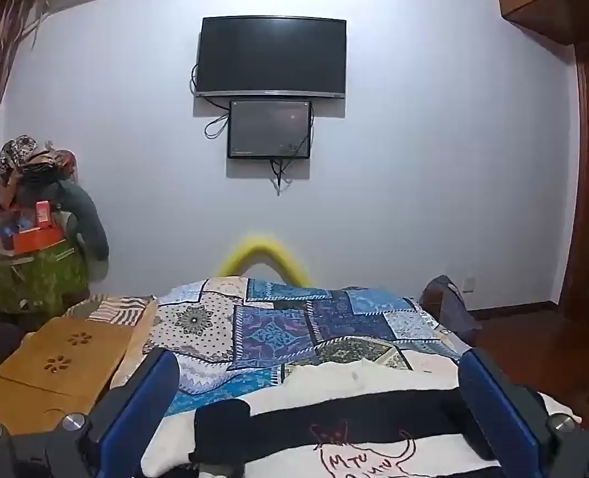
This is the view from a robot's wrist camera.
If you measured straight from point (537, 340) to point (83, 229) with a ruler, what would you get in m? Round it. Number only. 2.7
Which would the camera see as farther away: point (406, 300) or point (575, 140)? point (575, 140)
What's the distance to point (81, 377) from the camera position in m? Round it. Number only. 0.6
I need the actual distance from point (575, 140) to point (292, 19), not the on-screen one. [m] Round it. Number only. 2.1
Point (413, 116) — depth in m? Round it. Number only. 1.7
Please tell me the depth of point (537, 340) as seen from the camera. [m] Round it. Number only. 1.6
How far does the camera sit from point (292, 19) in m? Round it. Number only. 1.4
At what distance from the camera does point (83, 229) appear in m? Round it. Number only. 1.5
